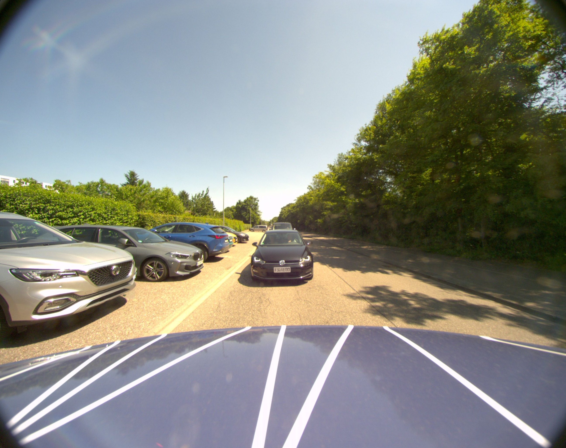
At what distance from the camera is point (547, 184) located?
6.04m

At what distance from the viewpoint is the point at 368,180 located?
19896 millimetres

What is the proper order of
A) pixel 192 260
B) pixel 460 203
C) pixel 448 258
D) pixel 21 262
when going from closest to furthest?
pixel 21 262 → pixel 192 260 → pixel 460 203 → pixel 448 258

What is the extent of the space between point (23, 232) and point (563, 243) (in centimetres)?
1626

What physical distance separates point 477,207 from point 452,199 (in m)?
2.46

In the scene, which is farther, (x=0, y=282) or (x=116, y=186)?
(x=116, y=186)

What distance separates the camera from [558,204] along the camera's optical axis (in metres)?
6.32

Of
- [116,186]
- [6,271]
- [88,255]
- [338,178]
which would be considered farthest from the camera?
[338,178]

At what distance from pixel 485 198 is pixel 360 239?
13423 mm

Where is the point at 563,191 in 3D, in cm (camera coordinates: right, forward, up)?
(803, 571, 100)

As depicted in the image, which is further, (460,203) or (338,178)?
(338,178)

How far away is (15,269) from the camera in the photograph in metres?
2.54

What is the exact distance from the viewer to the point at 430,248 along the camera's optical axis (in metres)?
12.3

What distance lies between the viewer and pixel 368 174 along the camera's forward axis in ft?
61.0

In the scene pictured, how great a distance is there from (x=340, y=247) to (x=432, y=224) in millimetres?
6584

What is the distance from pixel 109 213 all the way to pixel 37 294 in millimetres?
9150

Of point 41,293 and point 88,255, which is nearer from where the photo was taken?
point 41,293

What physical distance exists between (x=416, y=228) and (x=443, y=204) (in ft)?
14.2

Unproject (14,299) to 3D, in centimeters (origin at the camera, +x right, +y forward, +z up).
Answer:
(-309, 228, -84)

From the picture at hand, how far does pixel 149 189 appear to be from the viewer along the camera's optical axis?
15.6 m

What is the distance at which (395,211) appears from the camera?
19.0m

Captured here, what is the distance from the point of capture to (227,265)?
8.62m

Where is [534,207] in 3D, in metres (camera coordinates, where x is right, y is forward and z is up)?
(7.69, 6.10, 0.56)
